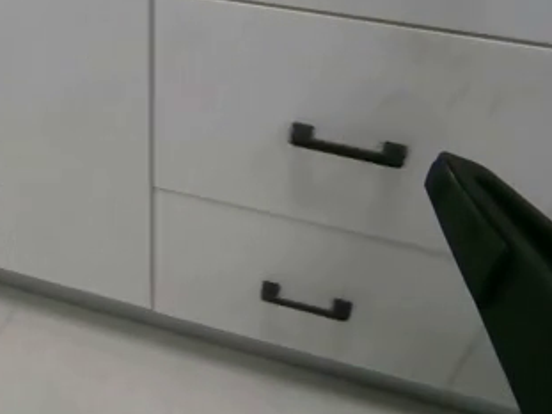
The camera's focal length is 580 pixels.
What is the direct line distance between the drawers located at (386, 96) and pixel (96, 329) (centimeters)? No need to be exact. about 52 centimetres
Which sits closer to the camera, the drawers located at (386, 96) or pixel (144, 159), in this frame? the drawers located at (386, 96)
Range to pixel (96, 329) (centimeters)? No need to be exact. about 79 centimetres
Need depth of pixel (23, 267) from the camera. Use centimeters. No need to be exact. about 70 centimetres
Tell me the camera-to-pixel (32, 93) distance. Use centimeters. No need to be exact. about 54 centimetres
